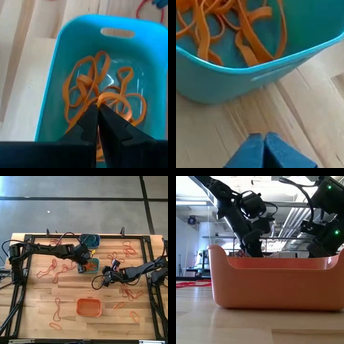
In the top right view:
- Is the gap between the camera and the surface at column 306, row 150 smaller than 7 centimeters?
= no
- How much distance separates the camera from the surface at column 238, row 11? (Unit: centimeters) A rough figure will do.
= 19
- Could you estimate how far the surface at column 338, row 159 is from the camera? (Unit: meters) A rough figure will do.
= 0.18
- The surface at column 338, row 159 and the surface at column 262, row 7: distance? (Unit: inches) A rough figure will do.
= 4
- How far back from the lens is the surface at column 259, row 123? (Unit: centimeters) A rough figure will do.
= 17
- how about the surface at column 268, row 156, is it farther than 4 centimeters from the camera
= yes
